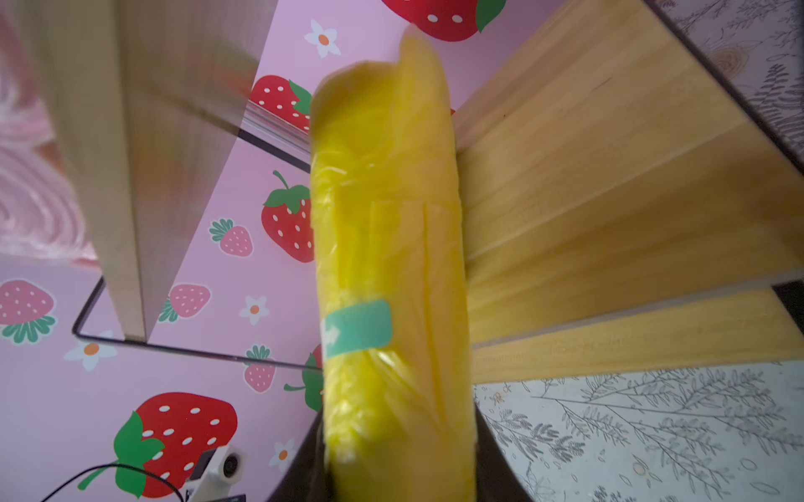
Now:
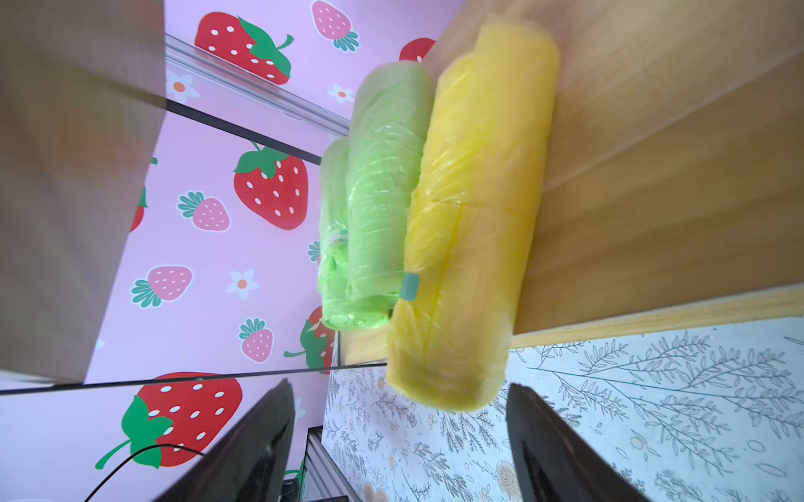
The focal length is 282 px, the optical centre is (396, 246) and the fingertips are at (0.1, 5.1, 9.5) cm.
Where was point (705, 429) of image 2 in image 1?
[701, 450]
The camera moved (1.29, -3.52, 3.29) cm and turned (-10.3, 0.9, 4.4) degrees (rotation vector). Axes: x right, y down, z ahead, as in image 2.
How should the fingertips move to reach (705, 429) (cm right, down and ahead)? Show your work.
In image 1: (701, 450)
Lens distortion: small
Corrected for the turn = (701, 450) rotated by (10.3, -0.9, -4.4) degrees = (675, 358)
Parallax in y = 358 - 429 = -71 px
Pixels from centre = 358 - 246 = 112 px
Depth = (focal length × move down - pixels from centre × move ahead) / parallax = (282 × (-3.52) - 112 × 3.29) / (-71) = (-992.64 - 368.48) / (-71) = -1361.12 / (-71) = 19.2 cm
Right of the camera ≈ 21.1 cm
Down from the camera ≈ 11.7 cm
From the fingertips = (right, down, depth) - fingertips = (21.1, 11.7, 19.2) - (0.1, 5.1, 9.5) = (21.0, 6.6, 9.7) cm
Between the fingers? no
